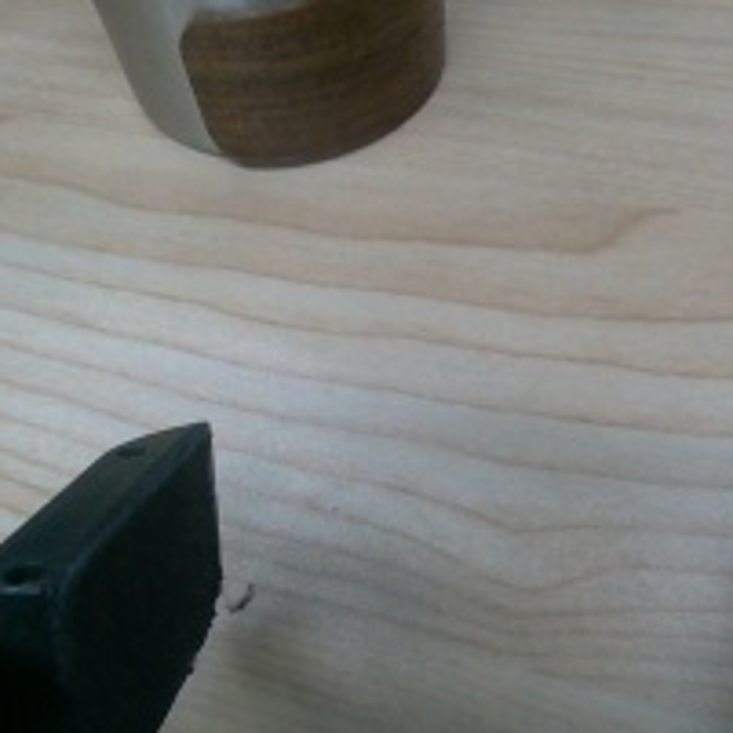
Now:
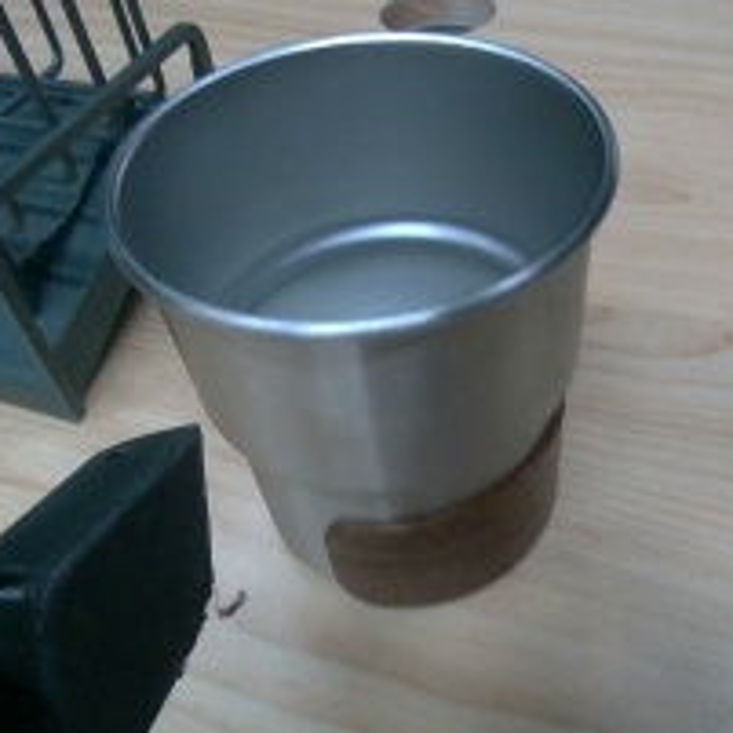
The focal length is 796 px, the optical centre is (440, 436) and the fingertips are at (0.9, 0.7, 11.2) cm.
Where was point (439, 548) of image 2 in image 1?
[309, 54]
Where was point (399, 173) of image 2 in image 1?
out of view
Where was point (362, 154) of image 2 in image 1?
out of view
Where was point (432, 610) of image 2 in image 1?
[314, 170]
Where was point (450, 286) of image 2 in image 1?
out of view
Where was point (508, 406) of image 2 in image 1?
out of view
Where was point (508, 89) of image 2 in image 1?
out of view
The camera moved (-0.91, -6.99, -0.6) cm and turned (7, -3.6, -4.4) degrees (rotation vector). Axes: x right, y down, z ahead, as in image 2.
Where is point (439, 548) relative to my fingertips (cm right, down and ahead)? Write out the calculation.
Same point in image 1: (309, 54)
Lens distortion: small
Without the rotation = (309, 54) rotated by (-7, 3.6, 4.4) degrees = (389, 163)
Parallax in y = 163 - 548 = -385 px
Pixels from centre = 163 - 436 = -273 px
Depth = (focal length × move down - pixels from centre × move ahead) / parallax = (796 × (-6.99) - (-273) × (-0.6)) / (-385) = (-5564.04 - 163.8) / (-385) = -5727.84 / (-385) = 14.9 cm
Right of the camera = (x - centre x) × depth / focal length = (439 - 440) × 14.9 / 796 = 0.0 cm
Down from the camera = (y - centre y) × depth / focal length = (548 - 436) × 14.9 / 796 = 2.1 cm
From the fingertips = (right, down, depth) - fingertips = (0.0, 2.1, 14.9) - (0.9, 0.7, 11.2) = (-0.9, 1.4, 3.7) cm
Between the fingers? no
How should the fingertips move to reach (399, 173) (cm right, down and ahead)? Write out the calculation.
Same point in image 1: out of view, so can't triangulate
Depth by eye ≈ 16.0 cm
Right of the camera = (x - centre x) × depth / focal length = (399 - 440) × 16.0 / 796 = -0.8 cm
Down from the camera = (y - centre y) × depth / focal length = (173 - 436) × 16.0 / 796 = -5.3 cm
From the fingertips = (right, down, depth) - fingertips = (-0.8, -5.3, 16.0) - (0.9, 0.7, 11.2) = (-1.7, -6.0, 4.8) cm
Between the fingers? no
